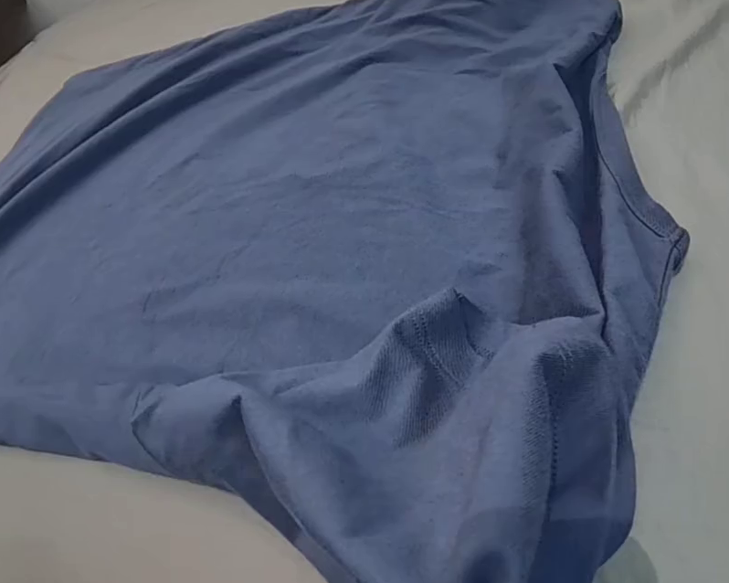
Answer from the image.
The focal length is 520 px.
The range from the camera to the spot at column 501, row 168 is 26.5 centimeters.
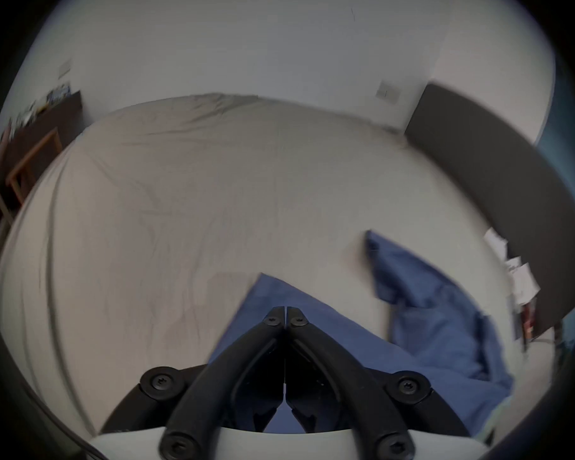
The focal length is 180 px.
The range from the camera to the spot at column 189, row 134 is 38.5 centimeters.
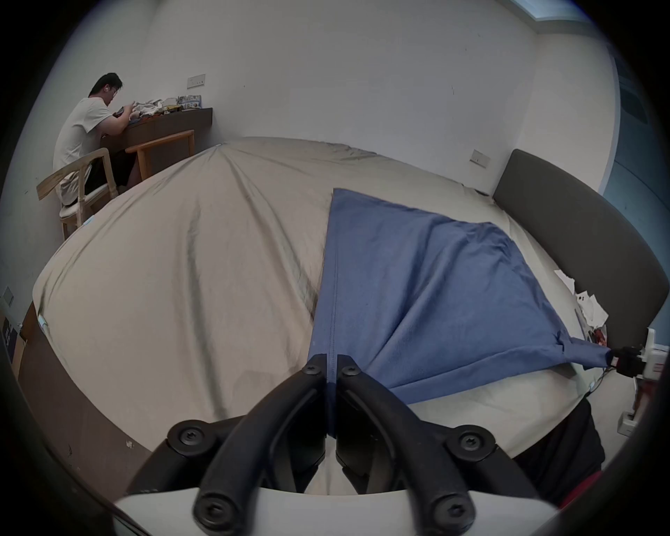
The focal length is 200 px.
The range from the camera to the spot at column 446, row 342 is 22.3 centimeters.
